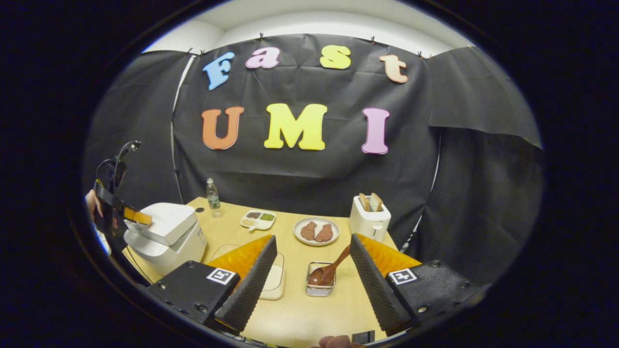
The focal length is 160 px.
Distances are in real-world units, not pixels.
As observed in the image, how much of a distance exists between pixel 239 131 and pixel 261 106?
217mm

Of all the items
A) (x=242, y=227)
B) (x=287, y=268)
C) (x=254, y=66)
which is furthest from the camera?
(x=254, y=66)

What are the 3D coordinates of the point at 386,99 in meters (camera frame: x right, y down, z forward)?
(0.473, -0.540, 0.780)

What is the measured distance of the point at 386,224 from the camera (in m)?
0.515

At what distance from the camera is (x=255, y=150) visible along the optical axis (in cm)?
87.9

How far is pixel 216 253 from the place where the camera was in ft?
1.411

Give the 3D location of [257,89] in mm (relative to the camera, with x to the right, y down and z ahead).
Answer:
(-333, -613, 787)

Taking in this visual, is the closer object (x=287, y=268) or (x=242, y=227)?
(x=287, y=268)

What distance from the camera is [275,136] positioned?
86.9 centimetres

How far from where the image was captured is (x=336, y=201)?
3.046ft

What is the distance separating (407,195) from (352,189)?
394mm

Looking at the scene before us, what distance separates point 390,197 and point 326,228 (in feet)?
1.672

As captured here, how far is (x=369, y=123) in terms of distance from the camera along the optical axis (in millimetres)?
826

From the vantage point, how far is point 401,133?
81.6 cm

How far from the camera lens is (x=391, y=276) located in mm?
61

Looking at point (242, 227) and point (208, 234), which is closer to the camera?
point (208, 234)

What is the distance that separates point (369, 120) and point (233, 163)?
0.878 meters

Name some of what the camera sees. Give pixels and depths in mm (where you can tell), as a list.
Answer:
- wooden spoon (333, 266): 327 mm
- metal chopstick holder (319, 287): 291 mm
- cooker (164, 232)
